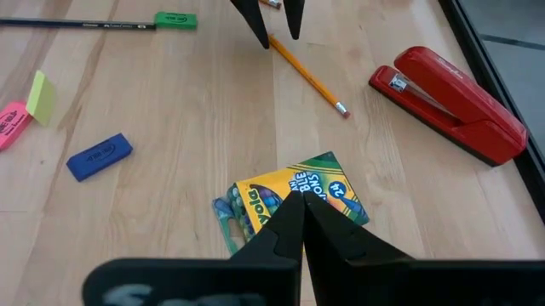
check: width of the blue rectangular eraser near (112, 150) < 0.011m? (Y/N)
N
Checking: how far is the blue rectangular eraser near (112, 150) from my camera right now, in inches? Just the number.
9.6
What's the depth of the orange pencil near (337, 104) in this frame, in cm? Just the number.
31.8
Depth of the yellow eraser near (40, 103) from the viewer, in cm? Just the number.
24.2
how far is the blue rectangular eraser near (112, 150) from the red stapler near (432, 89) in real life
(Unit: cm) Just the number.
33.2
